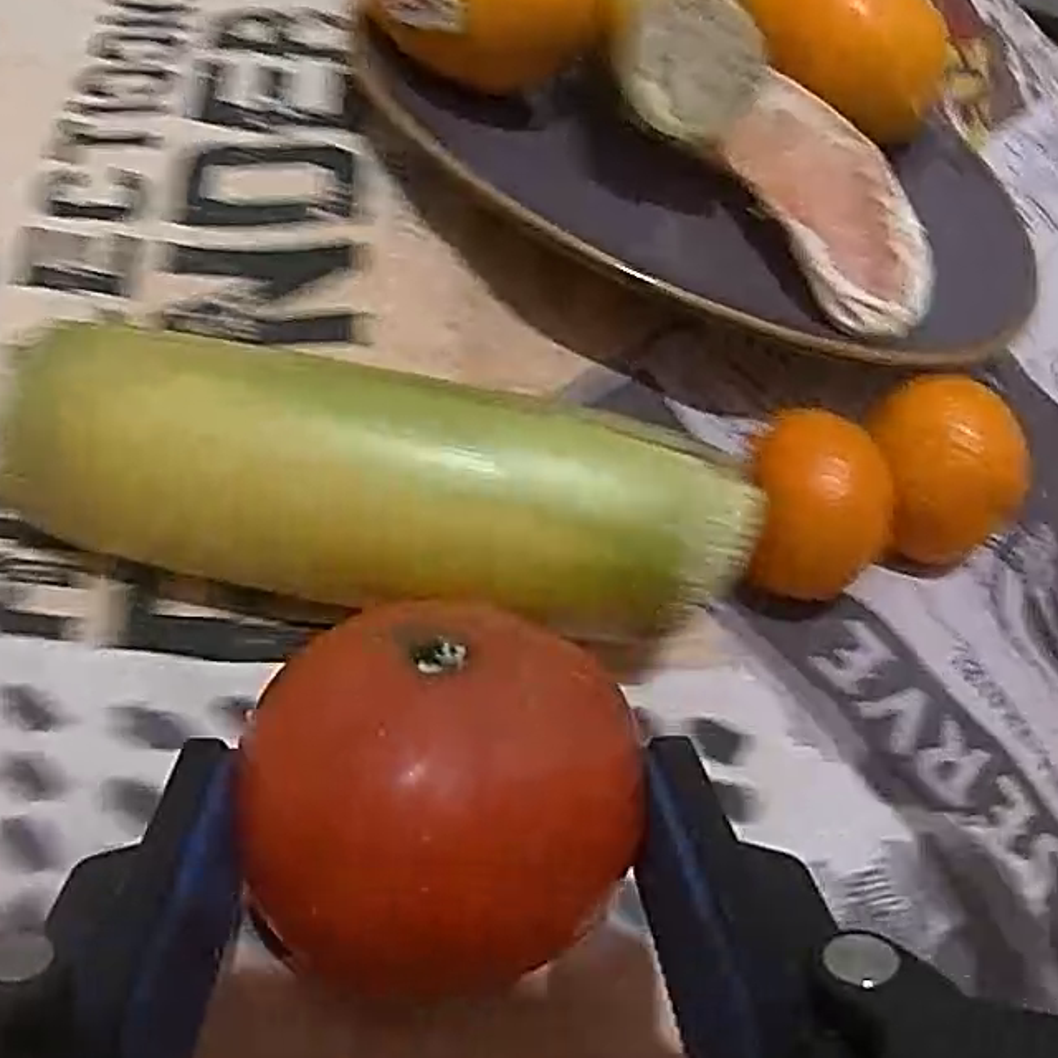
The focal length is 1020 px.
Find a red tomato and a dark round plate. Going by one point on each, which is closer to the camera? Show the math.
Red tomato: pixel (445, 764), depth ≈ 10.1 cm
Dark round plate: pixel (556, 159), depth ≈ 23.8 cm
Comparison: 10.1 < 23.8
Closer to the camera: red tomato
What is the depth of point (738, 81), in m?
0.205
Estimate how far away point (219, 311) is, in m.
0.195
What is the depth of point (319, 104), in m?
0.229
